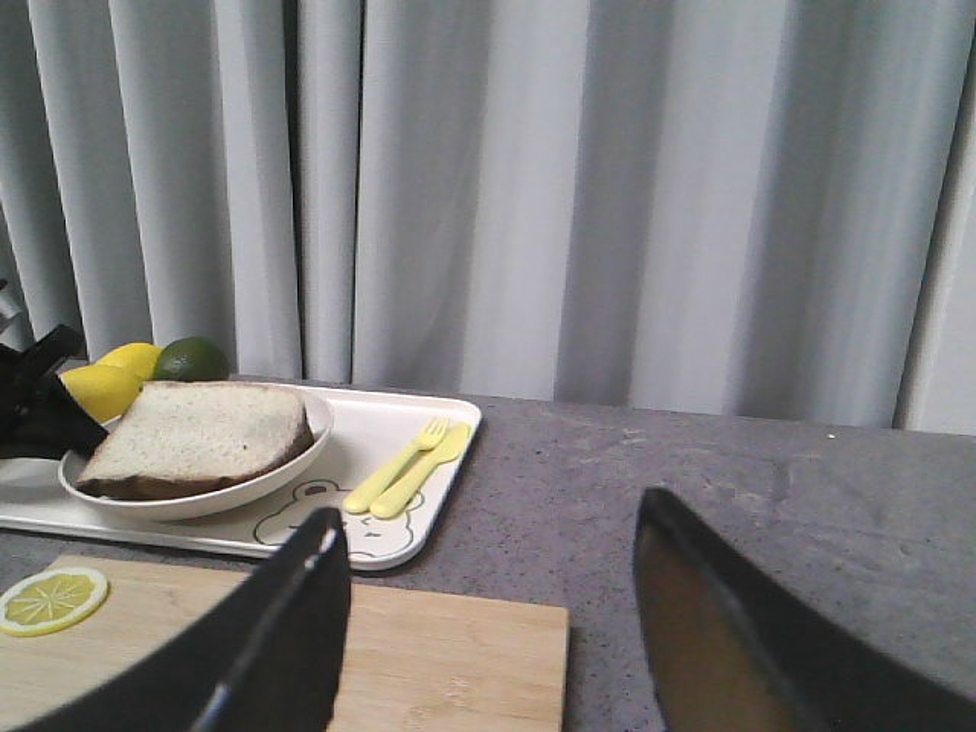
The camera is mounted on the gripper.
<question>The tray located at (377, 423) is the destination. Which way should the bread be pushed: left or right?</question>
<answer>right</answer>
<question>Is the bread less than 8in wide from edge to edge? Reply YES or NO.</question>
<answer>YES</answer>
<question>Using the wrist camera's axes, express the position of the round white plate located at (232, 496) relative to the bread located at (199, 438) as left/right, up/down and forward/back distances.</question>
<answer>right 1.5in, down 1.4in, back 1.6in</answer>
